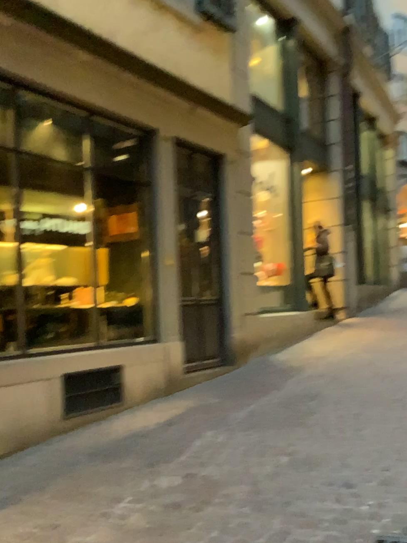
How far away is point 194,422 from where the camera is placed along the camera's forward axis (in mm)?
4856

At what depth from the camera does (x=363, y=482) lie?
3.48 meters

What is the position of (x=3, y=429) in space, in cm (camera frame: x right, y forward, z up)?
(-133, 442, -105)

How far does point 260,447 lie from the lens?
4193mm

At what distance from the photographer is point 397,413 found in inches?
185

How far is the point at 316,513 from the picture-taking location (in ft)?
10.3

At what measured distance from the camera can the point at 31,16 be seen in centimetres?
470

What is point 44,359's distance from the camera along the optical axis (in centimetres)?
481

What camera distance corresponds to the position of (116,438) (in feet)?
15.0

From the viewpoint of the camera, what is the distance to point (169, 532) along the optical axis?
300 centimetres
